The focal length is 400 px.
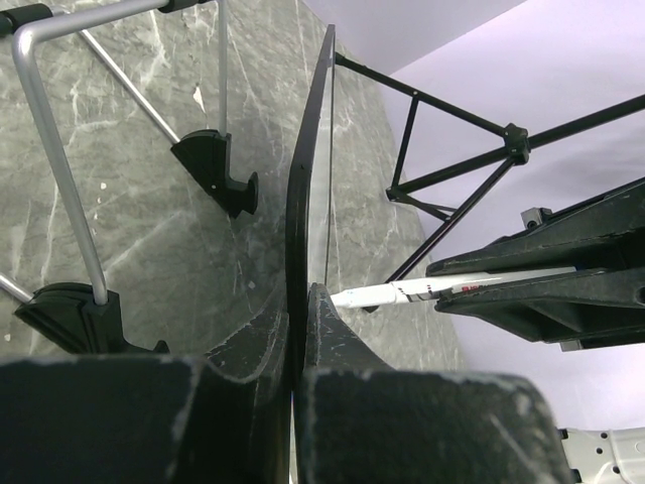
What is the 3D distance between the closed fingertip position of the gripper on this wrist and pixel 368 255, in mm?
390

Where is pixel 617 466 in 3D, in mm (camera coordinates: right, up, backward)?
(331, -248, -437)

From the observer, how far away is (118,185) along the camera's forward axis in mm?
235

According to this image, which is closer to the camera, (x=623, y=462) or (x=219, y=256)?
(x=219, y=256)

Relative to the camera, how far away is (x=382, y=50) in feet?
2.780

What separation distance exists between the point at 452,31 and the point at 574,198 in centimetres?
42.5

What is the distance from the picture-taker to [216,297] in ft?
0.899

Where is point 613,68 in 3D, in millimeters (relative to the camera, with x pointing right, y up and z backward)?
(531, 321, -709)

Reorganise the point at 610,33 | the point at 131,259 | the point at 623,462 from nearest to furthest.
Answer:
the point at 131,259 → the point at 623,462 → the point at 610,33

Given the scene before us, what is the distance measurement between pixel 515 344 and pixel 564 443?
33.3 centimetres

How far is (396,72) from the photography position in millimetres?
913

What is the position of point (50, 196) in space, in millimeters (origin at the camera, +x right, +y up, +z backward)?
(-138, 25, -199)

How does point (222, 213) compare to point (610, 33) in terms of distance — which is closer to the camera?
point (222, 213)

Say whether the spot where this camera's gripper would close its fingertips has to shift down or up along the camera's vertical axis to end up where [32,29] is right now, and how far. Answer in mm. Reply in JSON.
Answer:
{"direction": "up", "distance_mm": 74}

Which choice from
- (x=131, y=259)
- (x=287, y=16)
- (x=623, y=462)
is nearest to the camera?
(x=131, y=259)

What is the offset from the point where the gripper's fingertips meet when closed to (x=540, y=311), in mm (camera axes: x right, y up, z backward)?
(105, -12, -28)

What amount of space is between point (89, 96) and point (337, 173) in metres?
0.335

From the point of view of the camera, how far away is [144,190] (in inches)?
9.85

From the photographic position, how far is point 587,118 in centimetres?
51.9

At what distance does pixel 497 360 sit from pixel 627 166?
0.434 meters

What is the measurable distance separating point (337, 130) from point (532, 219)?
0.403m

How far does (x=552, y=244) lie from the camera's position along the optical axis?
16.5cm

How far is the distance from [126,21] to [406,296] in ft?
0.919

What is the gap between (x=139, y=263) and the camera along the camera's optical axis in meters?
0.230

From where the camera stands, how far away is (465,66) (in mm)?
835

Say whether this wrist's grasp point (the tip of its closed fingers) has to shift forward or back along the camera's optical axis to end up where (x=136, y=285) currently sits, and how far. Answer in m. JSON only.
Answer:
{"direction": "forward", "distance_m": 0.075}

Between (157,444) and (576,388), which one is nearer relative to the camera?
(157,444)
